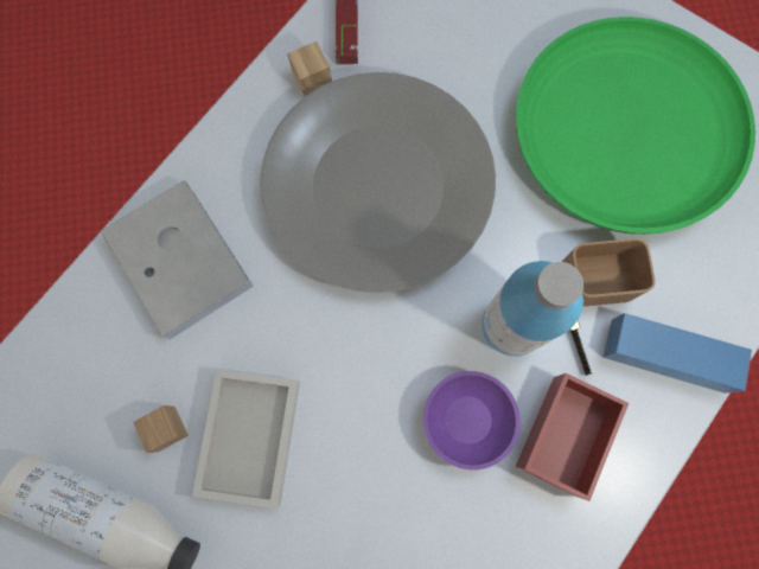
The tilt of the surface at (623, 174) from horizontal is 0 deg.
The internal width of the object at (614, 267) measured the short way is 0.044 metres.
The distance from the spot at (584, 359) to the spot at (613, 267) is 0.095 metres.
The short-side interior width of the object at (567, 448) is 0.049 metres.
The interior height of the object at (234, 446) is 0.012 metres.
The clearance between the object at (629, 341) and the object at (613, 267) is 0.014 metres.
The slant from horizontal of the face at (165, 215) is 0 deg.
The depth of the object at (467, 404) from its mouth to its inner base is 0.024 metres.
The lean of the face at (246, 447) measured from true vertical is 90 deg.
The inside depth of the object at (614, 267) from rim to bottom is 0.043 metres.
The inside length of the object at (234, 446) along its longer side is 0.096 metres.
